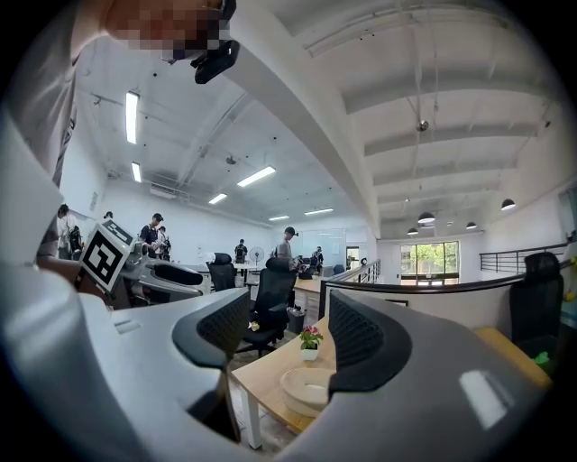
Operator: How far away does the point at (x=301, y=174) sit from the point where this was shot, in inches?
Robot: 167 inches, roughly.
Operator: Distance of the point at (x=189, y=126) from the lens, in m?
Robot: Around 2.09 meters.
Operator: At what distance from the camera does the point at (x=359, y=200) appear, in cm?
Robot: It's about 221 centimeters away.
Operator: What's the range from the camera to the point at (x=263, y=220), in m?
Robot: The depth is 6.48 meters.
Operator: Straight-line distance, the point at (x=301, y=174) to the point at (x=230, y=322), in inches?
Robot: The distance is about 178 inches.
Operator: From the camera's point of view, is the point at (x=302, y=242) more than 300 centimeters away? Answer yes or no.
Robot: Yes.
